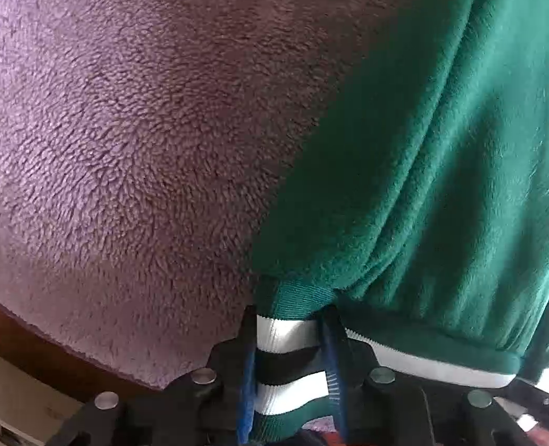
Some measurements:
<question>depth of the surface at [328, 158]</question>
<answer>0.113 m</answer>
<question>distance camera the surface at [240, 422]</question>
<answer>0.062 m</answer>
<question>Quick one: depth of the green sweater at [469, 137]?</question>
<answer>0.120 m</answer>
